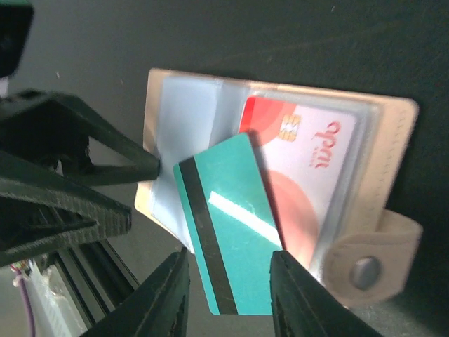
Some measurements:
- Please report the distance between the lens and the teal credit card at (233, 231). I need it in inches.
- Approximately 5.5 in
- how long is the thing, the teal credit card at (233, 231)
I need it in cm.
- Approximately 8.5 cm
